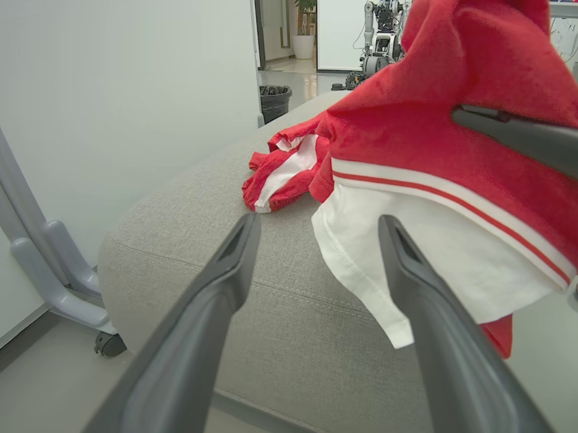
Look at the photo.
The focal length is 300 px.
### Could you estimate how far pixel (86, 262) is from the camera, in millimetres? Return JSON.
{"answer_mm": 706}

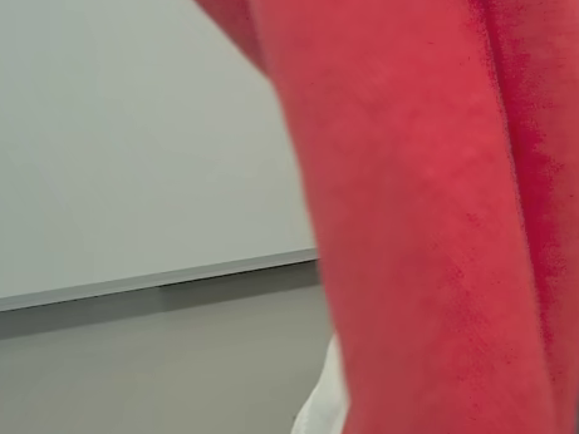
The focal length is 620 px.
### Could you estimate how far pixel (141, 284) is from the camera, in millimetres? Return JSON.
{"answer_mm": 947}

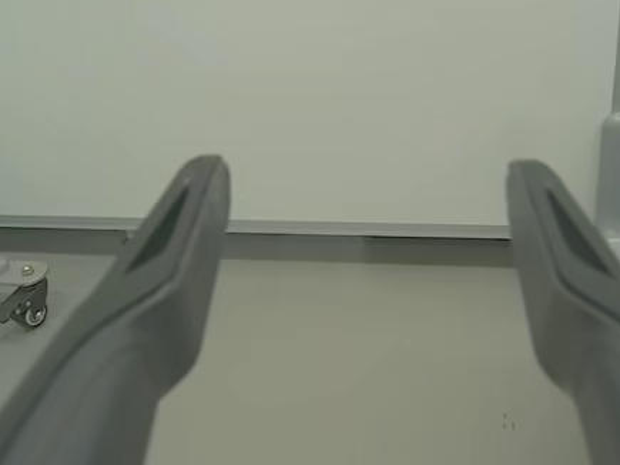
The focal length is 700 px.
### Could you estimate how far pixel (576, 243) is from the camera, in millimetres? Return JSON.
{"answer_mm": 92}

